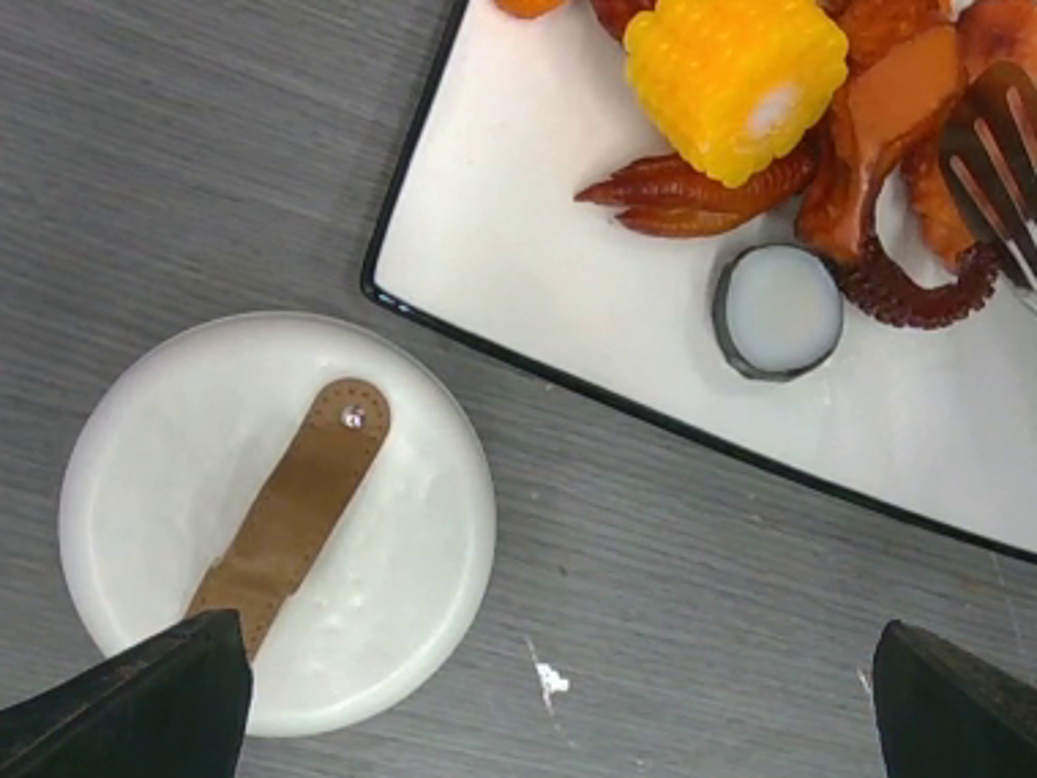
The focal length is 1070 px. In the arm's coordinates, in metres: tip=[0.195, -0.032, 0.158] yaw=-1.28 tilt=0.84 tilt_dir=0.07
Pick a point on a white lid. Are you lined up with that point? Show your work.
White lid: at (186, 432)
Spot straight below the gripper: (446, 549)
Gap right in the picture ≈ -0.062 m
Gap up in the picture ≈ 0.029 m
Picture right, in the arm's axes = (cos(yaw), sin(yaw)) = (cos(-1.28), sin(-1.28)) = (0.287, -0.958)
Picture up, in the arm's axes = (-sin(yaw), cos(yaw)) = (0.958, 0.287)
Move = gap right × picture right + gap up × picture up = -0.062 × (0.287, -0.958) + 0.029 × (0.958, 0.287) = (0.010, 0.068) m
Target = tip + move = (0.195, -0.032) + (0.010, 0.068) = (0.205, 0.036) m
Length of the move = √(0.010² + 0.068²) = 0.069 m
Lined up (within 0.02 m)? 0.069 ≥ 0.02, so no
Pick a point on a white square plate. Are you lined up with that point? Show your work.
White square plate: at (959, 429)
Spot straight below the gripper: (446, 549)
Gap right in the picture ≈ 0.149 m
Gap up in the picture ≈ 0.033 m
Picture right, in the arm's axes = (cos(yaw), sin(yaw)) = (cos(-1.28), sin(-1.28)) = (0.287, -0.958)
Picture up, in the arm's axes = (-sin(yaw), cos(yaw)) = (0.958, 0.287)
Move = gap right × picture right + gap up × picture up = 0.149 × (0.287, -0.958) + 0.033 × (0.958, 0.287) = (0.074, -0.133) m
Target = tip + move = (0.195, -0.032) + (0.074, -0.133) = (0.269, -0.165) m
Length of the move = √(0.074² + (-0.133)²) = 0.152 m
Lined up (within 0.02 m)? 0.152 ≥ 0.02, so no
